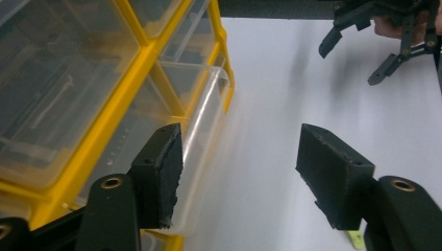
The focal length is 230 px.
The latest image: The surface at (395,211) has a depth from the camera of 5.6 centimeters.
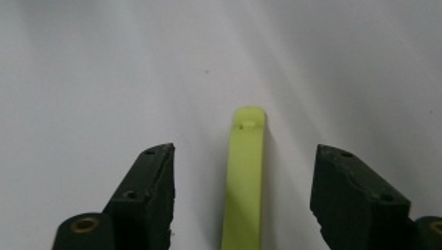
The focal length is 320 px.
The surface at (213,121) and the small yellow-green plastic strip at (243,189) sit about 3.5 centimeters from each other.
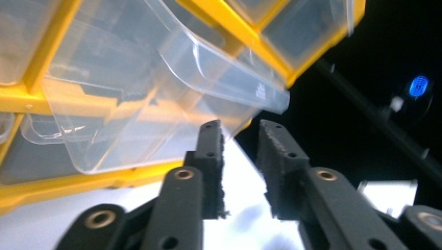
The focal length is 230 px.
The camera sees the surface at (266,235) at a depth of 38.4 centimeters.
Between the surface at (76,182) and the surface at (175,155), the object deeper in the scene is the surface at (175,155).
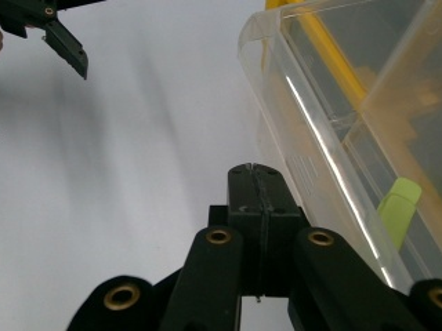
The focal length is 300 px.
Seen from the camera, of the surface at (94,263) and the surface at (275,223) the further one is the surface at (94,263).
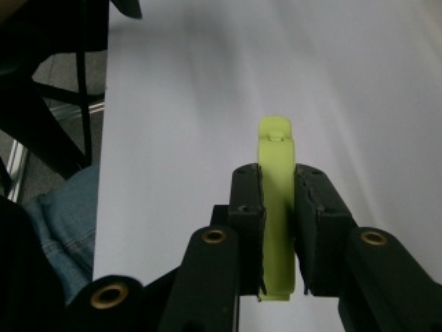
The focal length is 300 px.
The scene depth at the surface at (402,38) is 24.2 centimeters.
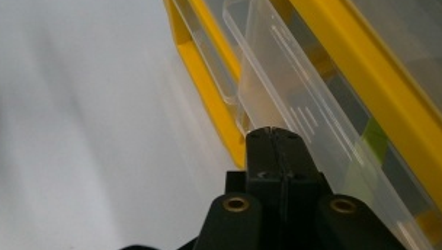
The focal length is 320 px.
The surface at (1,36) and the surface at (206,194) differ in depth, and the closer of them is the surface at (206,194).
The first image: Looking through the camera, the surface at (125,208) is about 5.8 centimeters away.
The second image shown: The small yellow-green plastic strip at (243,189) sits 12.3 centimeters from the camera.
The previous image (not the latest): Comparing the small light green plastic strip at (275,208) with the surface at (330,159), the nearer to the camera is the small light green plastic strip at (275,208).
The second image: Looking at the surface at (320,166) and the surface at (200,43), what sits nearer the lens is the surface at (320,166).
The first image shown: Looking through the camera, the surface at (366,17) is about 30.1 centimeters away.
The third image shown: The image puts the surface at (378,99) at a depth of 136.3 centimeters.
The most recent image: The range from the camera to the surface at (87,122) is 31.5 centimeters.
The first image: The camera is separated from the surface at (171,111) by 23.5 centimeters.
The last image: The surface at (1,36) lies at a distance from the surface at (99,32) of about 10.1 centimeters.
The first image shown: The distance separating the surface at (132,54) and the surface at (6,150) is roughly 9.5 centimeters.
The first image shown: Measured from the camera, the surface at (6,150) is 10.6 centimeters away.
